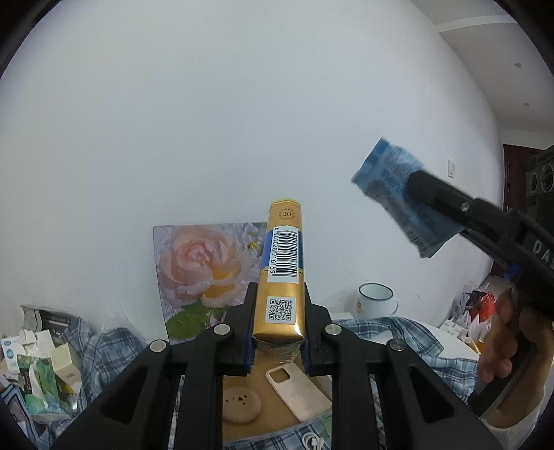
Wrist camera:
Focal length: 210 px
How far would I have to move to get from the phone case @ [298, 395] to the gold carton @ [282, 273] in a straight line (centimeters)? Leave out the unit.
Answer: 36.0
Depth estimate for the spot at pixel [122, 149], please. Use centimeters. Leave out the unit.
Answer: 35.0
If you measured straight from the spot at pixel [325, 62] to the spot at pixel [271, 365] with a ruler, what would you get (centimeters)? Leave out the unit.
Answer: 82.0
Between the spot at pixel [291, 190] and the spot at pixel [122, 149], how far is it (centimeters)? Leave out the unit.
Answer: 41.1
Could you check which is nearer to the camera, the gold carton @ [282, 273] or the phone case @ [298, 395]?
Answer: gold carton
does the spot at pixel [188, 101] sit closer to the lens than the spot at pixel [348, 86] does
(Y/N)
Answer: Y
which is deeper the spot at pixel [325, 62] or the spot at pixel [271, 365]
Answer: spot at pixel [325, 62]
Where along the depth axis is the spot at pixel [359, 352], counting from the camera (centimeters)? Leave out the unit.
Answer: 6.4
